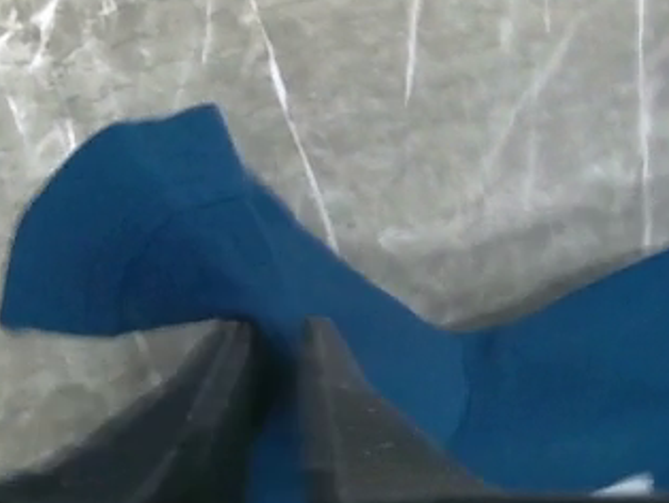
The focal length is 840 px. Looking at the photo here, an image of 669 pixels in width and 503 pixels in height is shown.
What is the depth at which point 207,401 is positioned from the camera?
0.10m

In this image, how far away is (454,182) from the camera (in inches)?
16.24

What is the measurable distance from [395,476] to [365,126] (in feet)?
1.08

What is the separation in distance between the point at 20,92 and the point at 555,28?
10.99 inches

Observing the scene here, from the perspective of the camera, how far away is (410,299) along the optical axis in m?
0.39

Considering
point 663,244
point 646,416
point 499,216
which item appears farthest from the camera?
point 663,244

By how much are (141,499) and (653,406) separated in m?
0.36

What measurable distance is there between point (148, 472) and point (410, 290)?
0.32 m

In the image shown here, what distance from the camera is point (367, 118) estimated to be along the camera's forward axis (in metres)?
0.40

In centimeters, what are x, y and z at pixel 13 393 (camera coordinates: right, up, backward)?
(-12.4, -5.5, -32.0)

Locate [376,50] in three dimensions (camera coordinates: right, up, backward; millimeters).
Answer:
(20, 98, -406)

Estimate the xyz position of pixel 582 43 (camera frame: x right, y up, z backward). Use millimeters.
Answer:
(136, 114, -458)

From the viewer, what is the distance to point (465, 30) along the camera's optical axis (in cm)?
42.8

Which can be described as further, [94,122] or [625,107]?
[625,107]

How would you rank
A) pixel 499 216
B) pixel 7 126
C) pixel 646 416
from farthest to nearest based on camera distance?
pixel 499 216 > pixel 646 416 > pixel 7 126

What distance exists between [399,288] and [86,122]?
159 mm

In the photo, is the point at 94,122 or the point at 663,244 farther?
the point at 663,244

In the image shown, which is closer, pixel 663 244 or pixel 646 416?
pixel 646 416

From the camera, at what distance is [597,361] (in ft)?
1.29

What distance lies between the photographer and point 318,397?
103mm

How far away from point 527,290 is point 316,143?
13.0 centimetres

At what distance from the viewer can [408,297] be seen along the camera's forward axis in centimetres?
39.3

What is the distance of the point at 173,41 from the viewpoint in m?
0.37
